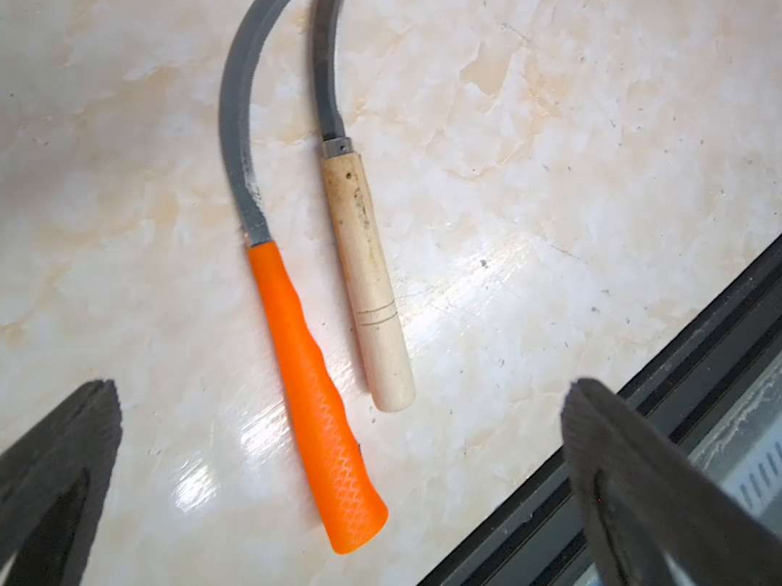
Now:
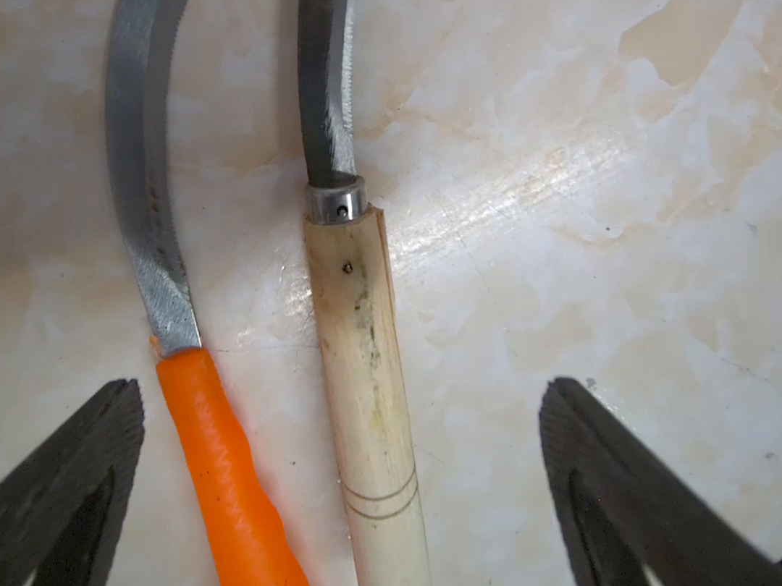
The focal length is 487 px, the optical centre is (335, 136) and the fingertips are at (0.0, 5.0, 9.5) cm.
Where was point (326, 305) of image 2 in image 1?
[339, 198]
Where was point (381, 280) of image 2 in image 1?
[365, 188]
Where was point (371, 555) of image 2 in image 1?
[374, 349]
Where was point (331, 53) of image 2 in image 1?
[329, 78]
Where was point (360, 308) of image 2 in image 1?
[357, 196]
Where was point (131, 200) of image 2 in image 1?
[232, 158]
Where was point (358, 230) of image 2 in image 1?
[351, 157]
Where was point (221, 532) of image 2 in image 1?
[287, 360]
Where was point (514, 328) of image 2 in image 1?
[436, 229]
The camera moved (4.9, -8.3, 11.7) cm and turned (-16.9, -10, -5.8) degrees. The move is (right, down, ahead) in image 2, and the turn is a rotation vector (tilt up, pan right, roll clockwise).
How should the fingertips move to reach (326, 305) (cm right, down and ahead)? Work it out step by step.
In image 1: (339, 198)
Lens distortion: small
Corrected for the turn = (339, 198) rotated by (16.9, 10, 5.8) degrees = (427, 57)
Parallax in y = 57 - 305 = -248 px
Pixels from centre = 57 - 136 = -79 px
Depth = (focal length * move down - pixels from centre * move ahead) / parallax = (487 * (-8.3) - (-79) * 11.7) / (-248) = (-4042.1 - (-924.3)) / (-248) = -3117.8 / (-248) = 12.6 cm
Right of the camera: about -0.2 cm
Down from the camera: about 4.1 cm
From the fingertips = (right, down, depth) - fingertips = (-0.2, 4.1, 12.6) - (0.0, 5.0, 9.5) = (-0.2, -0.9, 3.1) cm
Would closing now pinch that exact spot? no
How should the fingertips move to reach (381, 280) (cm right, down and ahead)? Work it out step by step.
In image 1: (365, 188)
Lens distortion: small
Corrected for the turn = (365, 188) rotated by (16.9, 10, 5.8) degrees = (455, 50)
Parallax in y = 50 - 280 = -230 px
Pixels from centre = 50 - 136 = -86 px
Depth = (focal length * move down - pixels from centre * move ahead) / parallax = (487 * (-8.3) - (-86) * 11.7) / (-230) = (-4042.1 - (-1006.2)) / (-230) = -3035.9 / (-230) = 13.2 cm
Right of the camera: about 1.3 cm
Down from the camera: about 3.7 cm
From the fingertips = (right, down, depth) - fingertips = (1.3, 3.7, 13.2) - (0.0, 5.0, 9.5) = (1.3, -1.3, 3.7) cm
Would closing now pinch that exact spot? no
